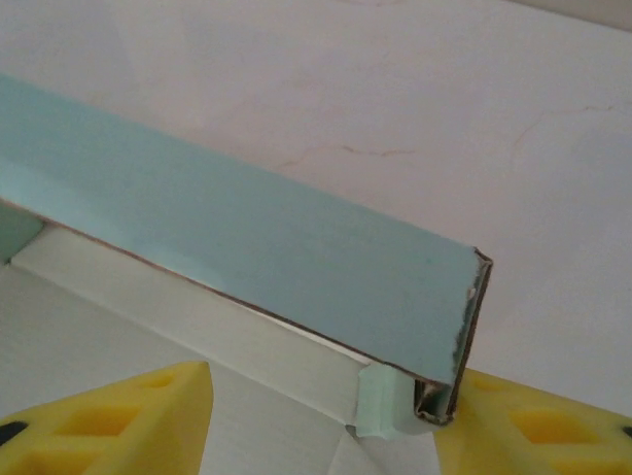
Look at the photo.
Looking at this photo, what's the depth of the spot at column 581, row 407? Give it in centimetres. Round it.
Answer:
around 7 centimetres
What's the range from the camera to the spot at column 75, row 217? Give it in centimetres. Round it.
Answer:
around 8 centimetres
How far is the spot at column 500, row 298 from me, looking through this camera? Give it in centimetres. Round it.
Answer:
around 22 centimetres
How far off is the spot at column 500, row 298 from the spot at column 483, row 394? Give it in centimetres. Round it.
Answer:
around 16 centimetres
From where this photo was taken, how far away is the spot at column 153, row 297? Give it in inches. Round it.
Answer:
around 8 inches
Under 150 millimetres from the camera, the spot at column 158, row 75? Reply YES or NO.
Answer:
NO
